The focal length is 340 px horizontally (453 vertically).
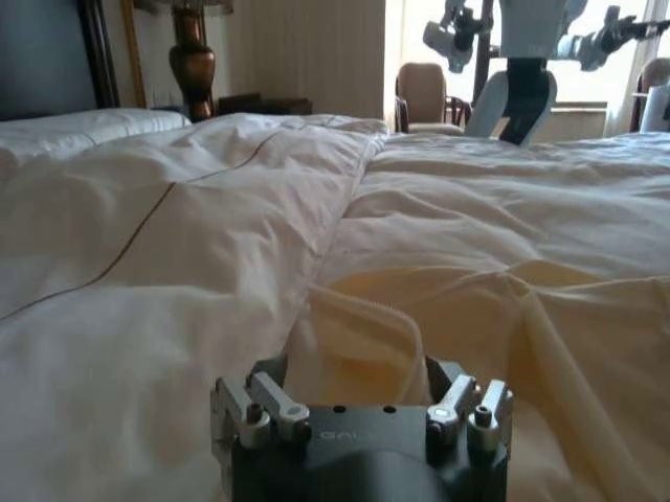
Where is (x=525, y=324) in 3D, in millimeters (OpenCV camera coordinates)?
(131, 37, 241)

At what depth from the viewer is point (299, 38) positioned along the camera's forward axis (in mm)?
2876

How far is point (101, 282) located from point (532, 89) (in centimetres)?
154.0

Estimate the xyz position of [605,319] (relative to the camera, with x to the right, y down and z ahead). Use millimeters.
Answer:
(201, 37, 256)

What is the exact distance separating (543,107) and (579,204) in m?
1.075

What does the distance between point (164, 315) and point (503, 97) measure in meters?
1.467

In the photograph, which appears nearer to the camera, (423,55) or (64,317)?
(64,317)

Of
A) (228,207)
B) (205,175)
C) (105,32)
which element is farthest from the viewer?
(105,32)

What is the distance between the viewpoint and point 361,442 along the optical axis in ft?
0.407

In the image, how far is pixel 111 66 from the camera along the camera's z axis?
136.1 cm

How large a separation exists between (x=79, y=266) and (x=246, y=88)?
9.105 ft

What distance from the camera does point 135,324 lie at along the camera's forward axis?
0.709ft

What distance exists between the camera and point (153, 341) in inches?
8.24

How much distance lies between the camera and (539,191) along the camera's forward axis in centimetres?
58.3

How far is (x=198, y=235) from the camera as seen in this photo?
0.306 meters

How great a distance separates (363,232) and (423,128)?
2.727m

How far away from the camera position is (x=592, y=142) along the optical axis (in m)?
1.071

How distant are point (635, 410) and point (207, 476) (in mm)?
258

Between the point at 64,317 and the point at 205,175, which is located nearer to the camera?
the point at 64,317

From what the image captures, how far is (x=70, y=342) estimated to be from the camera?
0.196 m

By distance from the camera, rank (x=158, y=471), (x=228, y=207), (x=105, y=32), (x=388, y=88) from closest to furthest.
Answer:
(x=158, y=471) → (x=228, y=207) → (x=105, y=32) → (x=388, y=88)

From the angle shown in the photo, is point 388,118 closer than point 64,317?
No

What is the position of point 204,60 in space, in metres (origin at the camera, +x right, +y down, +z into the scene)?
(-0.649, -0.699, 1.622)
